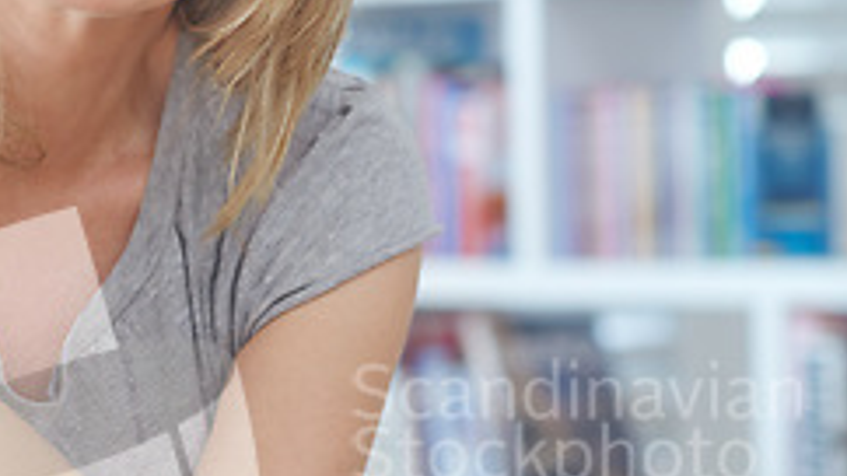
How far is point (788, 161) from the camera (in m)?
2.969
